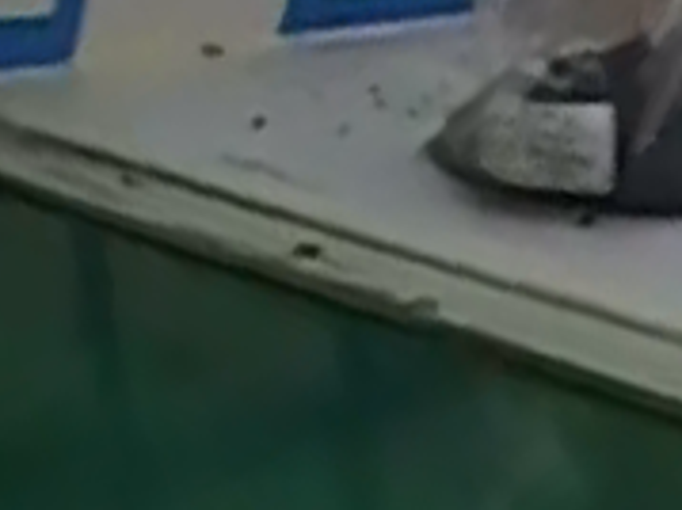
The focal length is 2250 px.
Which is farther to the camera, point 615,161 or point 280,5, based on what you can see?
point 280,5

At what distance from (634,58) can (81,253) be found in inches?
10.55

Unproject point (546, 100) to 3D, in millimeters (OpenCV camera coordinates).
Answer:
(77, -58, 836)

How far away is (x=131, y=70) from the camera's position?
1018mm

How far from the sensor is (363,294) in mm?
805

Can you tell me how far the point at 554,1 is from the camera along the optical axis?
822 millimetres

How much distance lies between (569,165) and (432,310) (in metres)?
0.078

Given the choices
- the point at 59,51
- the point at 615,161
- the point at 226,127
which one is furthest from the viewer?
the point at 59,51

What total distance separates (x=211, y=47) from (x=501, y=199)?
0.719 ft

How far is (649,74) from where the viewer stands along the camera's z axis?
31.68 inches

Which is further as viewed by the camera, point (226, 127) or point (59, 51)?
point (59, 51)

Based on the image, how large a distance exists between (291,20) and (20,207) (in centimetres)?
17.7

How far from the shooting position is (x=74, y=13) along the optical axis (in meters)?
1.000

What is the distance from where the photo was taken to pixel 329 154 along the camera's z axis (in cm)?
95.9

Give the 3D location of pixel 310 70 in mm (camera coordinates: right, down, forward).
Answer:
(-13, -80, 971)

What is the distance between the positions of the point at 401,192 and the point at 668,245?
0.436 feet

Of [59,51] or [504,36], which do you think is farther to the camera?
[59,51]

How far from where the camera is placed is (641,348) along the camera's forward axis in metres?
0.743

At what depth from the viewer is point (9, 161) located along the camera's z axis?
3.023ft

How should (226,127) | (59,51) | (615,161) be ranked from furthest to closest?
(59,51) → (226,127) → (615,161)

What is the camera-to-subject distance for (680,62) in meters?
0.814

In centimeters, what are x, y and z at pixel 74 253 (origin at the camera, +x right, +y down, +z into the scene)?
(-11.4, -0.1, 95.9)

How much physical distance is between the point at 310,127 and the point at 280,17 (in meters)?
0.099
